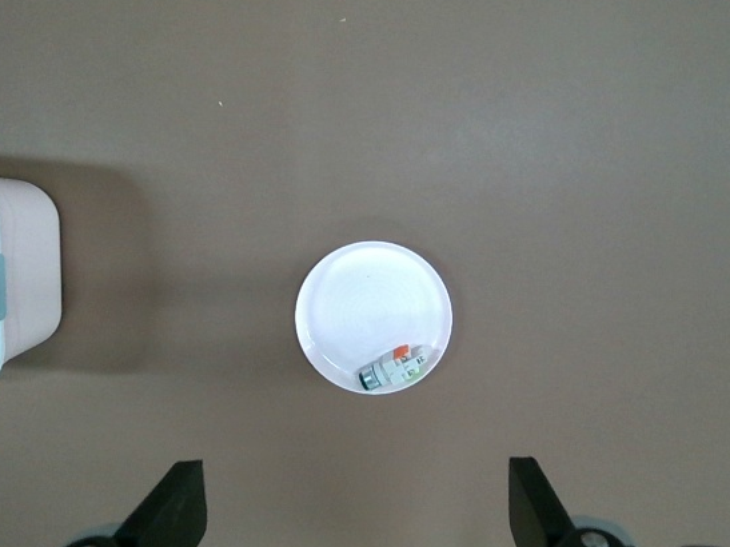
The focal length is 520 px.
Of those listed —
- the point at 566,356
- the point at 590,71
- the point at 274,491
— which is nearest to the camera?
the point at 590,71

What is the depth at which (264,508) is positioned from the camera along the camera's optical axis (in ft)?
2.221

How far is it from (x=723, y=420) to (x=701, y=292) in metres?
0.169

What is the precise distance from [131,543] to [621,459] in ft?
2.180

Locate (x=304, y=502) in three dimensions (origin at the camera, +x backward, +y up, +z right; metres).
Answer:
(-0.671, -0.298, -0.078)

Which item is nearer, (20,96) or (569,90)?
(569,90)

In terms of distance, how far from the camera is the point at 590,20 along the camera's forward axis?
0.561 metres

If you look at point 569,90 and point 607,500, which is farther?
point 607,500

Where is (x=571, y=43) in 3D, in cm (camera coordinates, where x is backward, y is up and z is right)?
(-56.6, 25.8, 23.1)

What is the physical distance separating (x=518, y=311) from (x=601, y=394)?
0.492 feet

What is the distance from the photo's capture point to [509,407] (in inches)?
24.91

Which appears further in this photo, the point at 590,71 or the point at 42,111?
the point at 42,111

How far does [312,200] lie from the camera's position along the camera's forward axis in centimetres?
61.2

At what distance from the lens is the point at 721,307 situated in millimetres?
596

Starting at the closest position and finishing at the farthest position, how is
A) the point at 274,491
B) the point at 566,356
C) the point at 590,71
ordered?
the point at 590,71 < the point at 566,356 < the point at 274,491

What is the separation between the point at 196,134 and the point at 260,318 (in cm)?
22.9

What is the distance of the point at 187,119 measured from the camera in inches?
23.96

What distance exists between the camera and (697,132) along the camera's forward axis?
0.569 meters

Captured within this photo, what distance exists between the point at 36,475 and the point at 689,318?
854mm

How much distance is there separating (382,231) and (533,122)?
0.699 ft

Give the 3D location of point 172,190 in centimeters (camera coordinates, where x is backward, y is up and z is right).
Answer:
(-62.2, 9.8, -22.6)

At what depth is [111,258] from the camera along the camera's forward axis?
0.640 m

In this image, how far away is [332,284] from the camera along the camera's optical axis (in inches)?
24.33
